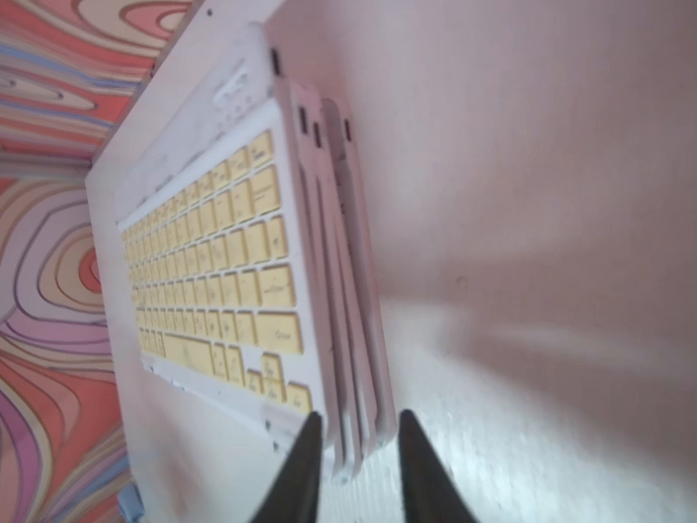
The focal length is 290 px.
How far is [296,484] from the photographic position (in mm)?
65

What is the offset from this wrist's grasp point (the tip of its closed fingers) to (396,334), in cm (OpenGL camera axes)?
(1.6, 2.2, -2.8)

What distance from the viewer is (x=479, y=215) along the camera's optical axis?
0.096m

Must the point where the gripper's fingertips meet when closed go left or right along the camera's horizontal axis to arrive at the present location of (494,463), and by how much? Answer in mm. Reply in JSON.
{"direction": "right", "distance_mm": 47}

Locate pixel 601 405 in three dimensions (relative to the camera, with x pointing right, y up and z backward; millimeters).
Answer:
(71, -37, -79)

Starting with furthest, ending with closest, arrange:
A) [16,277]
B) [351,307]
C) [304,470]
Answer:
[16,277]
[351,307]
[304,470]

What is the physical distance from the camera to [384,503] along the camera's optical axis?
0.137 meters

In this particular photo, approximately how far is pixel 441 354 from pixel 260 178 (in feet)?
0.318

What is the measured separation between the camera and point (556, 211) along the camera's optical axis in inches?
3.21

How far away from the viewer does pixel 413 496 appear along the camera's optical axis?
7.3 cm

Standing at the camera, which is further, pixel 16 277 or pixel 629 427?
pixel 16 277

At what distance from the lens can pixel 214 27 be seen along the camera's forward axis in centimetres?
20.4

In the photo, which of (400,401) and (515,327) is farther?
(400,401)

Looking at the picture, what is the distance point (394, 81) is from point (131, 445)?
67.3cm

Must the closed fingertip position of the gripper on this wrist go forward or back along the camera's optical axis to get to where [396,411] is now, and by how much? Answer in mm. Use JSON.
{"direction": "forward", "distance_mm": 33}

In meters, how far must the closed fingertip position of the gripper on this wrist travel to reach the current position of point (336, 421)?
0.021

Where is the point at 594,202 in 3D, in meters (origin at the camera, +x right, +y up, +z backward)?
(0.066, 0.015, -0.076)

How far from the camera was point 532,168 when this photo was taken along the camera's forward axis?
84mm

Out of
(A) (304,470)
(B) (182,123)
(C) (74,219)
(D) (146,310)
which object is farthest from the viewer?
(C) (74,219)

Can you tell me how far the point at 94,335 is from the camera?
1.952 feet

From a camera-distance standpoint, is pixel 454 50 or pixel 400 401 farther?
pixel 400 401

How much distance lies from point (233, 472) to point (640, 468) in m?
0.266

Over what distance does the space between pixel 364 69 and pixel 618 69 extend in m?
0.084

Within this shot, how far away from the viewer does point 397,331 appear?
0.405 ft

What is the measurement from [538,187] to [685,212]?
1.22 inches

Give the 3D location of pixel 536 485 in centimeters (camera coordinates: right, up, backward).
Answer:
(6.1, -6.7, -9.2)

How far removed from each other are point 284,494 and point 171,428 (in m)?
0.372
